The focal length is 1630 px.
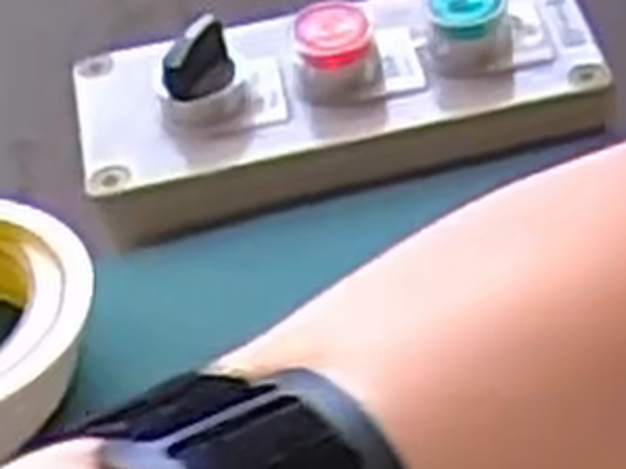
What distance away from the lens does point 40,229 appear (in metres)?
0.484

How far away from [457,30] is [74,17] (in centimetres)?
67.0

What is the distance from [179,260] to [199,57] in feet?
0.218

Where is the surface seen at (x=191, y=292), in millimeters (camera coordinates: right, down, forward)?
(-38, 18, 520)

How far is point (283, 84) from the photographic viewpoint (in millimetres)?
551

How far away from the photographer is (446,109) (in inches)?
21.42

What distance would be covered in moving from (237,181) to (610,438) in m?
0.288

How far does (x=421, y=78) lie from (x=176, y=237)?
0.318 feet

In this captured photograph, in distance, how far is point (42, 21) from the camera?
114.0 centimetres

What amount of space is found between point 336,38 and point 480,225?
0.268 metres

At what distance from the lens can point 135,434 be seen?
236 mm

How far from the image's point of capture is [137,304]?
0.511 m

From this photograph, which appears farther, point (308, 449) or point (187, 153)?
point (187, 153)

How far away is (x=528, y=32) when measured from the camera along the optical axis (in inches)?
21.80

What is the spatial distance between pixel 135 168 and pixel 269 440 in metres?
0.312

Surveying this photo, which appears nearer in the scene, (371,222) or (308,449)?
(308,449)

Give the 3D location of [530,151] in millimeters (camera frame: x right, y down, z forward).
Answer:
(73, -28, 545)

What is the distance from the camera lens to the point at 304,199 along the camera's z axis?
53.7 cm

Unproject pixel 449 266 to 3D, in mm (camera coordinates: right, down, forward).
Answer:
(23, 5, 270)

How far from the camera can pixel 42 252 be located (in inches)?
18.92
